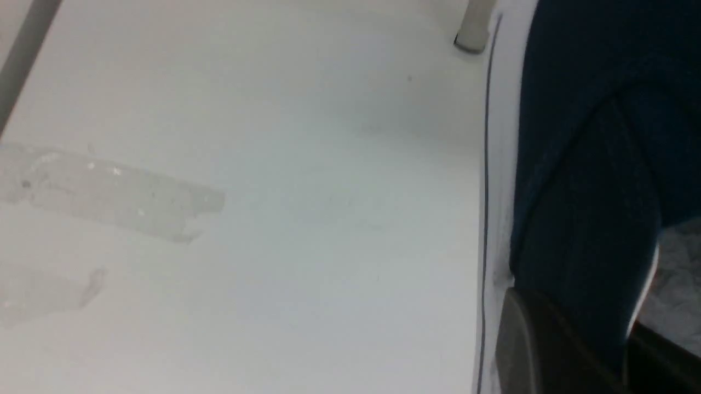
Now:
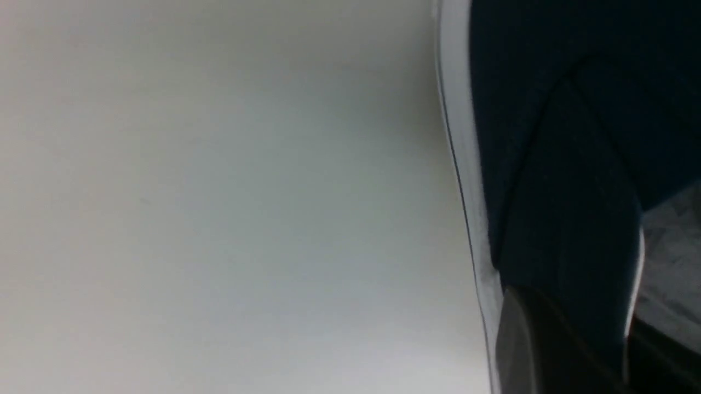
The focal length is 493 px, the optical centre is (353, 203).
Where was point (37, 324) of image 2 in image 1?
[329, 359]
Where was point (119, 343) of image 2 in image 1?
[364, 377]
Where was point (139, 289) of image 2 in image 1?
[379, 350]
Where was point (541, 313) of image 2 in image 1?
on the gripper
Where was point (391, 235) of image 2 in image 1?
hidden
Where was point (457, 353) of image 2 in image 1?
out of view
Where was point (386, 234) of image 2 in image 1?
hidden
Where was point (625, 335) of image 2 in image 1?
on the gripper
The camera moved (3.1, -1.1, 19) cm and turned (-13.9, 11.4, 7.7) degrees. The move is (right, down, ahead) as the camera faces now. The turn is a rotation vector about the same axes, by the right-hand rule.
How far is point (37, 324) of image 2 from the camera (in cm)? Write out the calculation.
Same point in image 1: (329, 359)
Lens distortion: small
With the camera's turn undone = (329, 359) rotated by (13.9, -11.4, -7.7) degrees = (245, 245)
Parallax in x = 245 - 37 = 208 px
Pixels from centre = 245 - 353 = -108 px
Depth = (focal length × move right - pixels from centre × move ahead) / parallax = (493 × 3.1 - (-108) × 19) / 208 = (1528.3 - (-2052)) / 208 = 3580.3 / 208 = 17.2 cm
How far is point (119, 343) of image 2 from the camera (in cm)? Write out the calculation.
Same point in image 1: (364, 377)
Lens distortion: small
With the camera's turn undone = (364, 377) rotated by (13.9, -11.4, -7.7) degrees = (281, 256)
Parallax in x = 281 - 119 = 162 px
Pixels from centre = 281 - 353 = -72 px
Depth = (focal length × move right - pixels from centre × move ahead) / parallax = (493 × 3.1 - (-72) × 19) / 162 = (1528.3 - (-1368)) / 162 = 2896.3 / 162 = 17.9 cm
